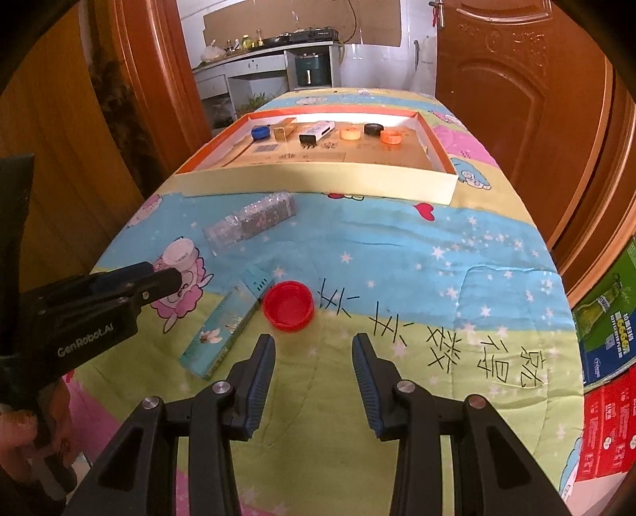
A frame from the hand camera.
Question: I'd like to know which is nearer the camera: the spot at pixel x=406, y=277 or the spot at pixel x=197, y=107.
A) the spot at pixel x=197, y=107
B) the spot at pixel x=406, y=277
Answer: B

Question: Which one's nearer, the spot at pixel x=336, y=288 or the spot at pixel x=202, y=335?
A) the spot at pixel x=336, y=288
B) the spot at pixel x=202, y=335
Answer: B

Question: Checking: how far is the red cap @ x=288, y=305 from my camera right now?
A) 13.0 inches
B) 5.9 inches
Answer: B

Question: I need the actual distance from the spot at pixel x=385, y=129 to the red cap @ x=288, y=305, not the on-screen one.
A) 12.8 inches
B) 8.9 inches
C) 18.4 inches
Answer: A

